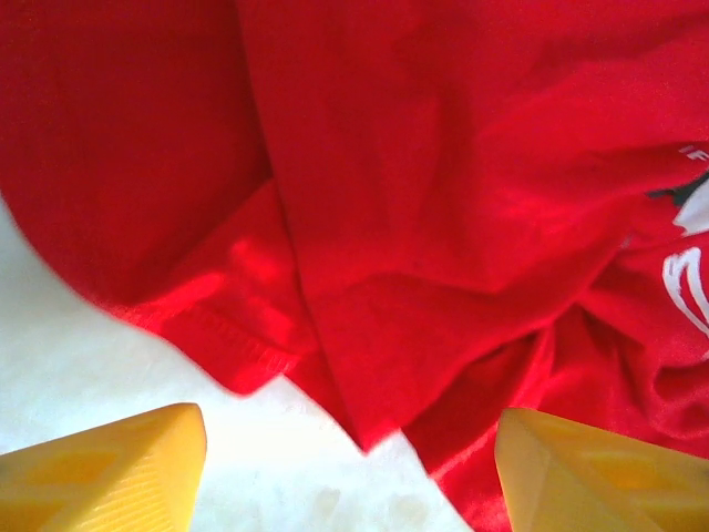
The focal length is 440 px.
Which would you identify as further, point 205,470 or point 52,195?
point 205,470

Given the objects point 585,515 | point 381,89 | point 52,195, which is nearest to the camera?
point 585,515

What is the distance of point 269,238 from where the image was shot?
0.417 ft

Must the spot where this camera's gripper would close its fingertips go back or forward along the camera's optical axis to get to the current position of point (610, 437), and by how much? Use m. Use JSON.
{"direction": "back", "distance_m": 0.017}

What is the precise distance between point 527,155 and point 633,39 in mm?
54

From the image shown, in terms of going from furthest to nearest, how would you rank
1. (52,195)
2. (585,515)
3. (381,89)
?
(381,89) → (52,195) → (585,515)

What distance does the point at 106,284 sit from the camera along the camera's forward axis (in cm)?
11.7

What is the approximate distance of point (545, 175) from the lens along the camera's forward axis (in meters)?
0.138

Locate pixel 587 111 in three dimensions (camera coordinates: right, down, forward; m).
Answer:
(0.077, -0.051, 0.139)

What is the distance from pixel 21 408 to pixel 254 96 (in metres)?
0.108

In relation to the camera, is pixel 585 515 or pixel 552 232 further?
pixel 552 232

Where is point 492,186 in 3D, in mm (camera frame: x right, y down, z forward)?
(44, -25, 133)

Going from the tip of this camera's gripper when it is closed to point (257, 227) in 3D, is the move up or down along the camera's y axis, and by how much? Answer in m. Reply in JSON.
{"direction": "up", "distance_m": 0.046}

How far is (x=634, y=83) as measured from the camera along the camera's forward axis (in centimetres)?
14.1

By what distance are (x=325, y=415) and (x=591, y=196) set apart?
0.386ft

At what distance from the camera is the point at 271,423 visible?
0.151 m

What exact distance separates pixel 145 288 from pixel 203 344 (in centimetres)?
2.3

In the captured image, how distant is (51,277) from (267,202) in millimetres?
61

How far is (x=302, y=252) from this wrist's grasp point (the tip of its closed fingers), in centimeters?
5.6

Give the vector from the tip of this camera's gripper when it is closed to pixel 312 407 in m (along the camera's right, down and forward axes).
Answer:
(-0.013, 0.015, 0.062)

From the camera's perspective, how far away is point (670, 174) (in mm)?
150

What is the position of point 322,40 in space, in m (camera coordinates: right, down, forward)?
(-0.007, -0.066, 0.126)

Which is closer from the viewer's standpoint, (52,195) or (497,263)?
(52,195)

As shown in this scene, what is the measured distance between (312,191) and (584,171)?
90mm

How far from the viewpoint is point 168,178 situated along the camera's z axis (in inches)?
4.66

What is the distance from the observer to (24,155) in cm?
10.5

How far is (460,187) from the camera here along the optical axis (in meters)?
0.134
